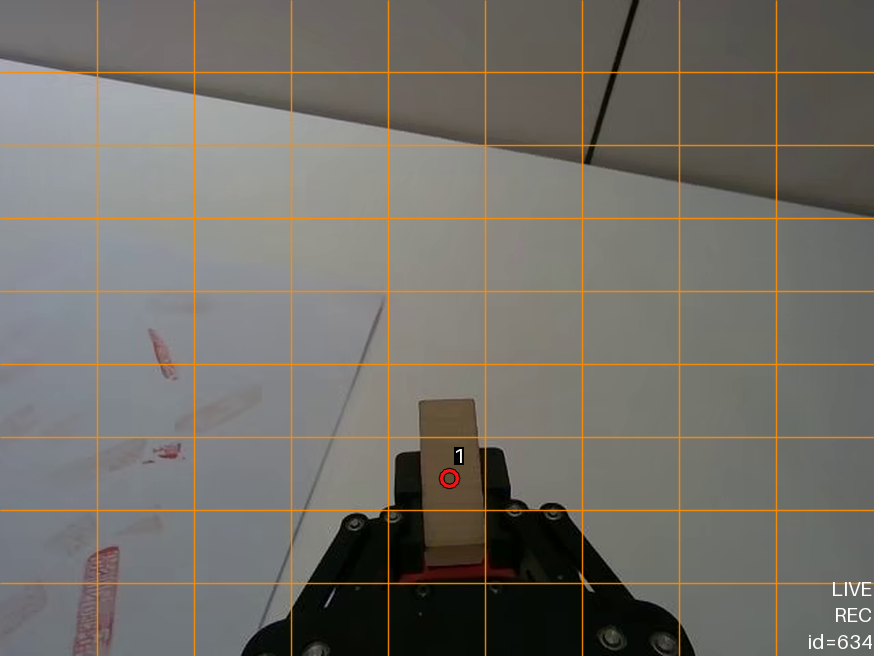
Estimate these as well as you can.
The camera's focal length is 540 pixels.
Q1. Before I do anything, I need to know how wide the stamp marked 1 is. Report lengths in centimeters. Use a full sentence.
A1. Side to side, the width of the stamp marked 1 is about 1.8 centimeters.

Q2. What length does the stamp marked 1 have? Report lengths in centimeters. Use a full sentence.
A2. A ruler laid along the stamp marked 1 would read about 4.8 centimeters.

